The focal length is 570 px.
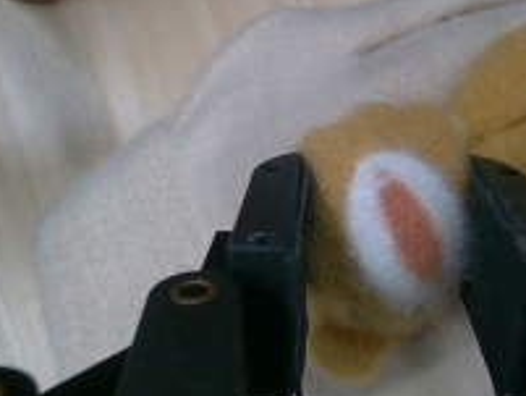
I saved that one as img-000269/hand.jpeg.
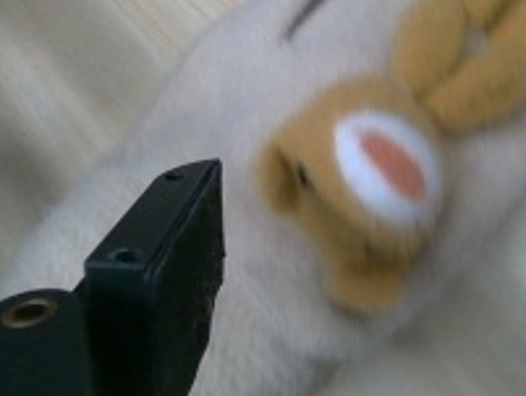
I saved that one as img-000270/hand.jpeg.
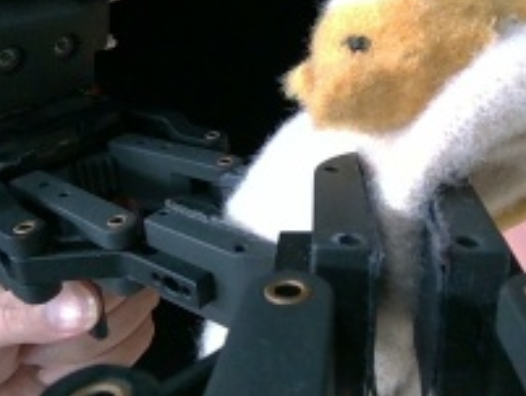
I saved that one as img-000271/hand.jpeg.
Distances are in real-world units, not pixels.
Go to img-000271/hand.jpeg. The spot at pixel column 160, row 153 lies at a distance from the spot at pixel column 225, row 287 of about 66 mm.
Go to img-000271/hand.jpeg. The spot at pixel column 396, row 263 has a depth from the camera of 92 mm.
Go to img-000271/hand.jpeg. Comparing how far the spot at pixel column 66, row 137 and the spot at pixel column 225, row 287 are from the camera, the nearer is the spot at pixel column 225, row 287.
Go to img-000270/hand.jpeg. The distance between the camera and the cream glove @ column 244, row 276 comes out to 132 mm.
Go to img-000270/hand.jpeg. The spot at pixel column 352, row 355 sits 140 mm from the camera.
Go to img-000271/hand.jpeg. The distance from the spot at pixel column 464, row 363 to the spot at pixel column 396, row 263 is 21 mm.
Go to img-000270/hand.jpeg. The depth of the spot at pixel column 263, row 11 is 156 mm.
